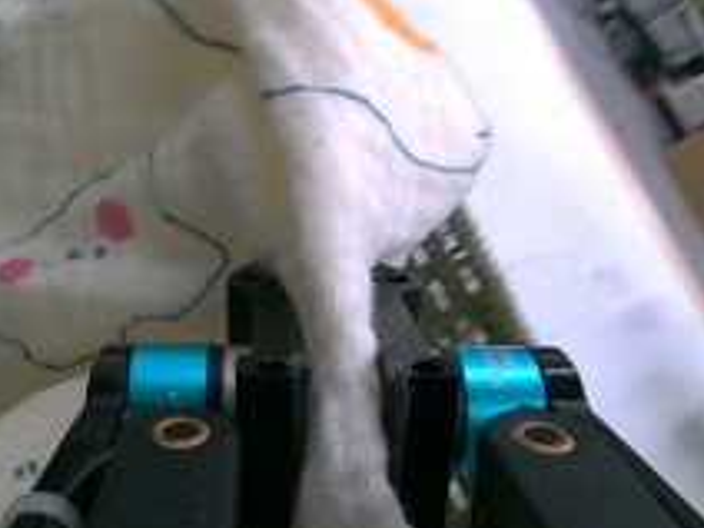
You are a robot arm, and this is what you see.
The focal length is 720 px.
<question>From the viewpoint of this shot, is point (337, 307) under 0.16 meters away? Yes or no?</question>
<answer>yes</answer>
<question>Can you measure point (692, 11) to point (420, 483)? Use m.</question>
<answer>4.495</answer>
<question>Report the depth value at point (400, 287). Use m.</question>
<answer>0.104</answer>
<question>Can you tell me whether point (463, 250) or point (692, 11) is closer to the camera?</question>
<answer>point (463, 250)</answer>
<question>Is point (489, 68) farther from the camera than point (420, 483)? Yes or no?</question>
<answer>yes</answer>
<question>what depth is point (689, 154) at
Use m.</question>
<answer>3.021</answer>
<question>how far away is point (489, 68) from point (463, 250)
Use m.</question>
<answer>0.439</answer>
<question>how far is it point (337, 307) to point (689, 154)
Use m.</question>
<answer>3.231</answer>
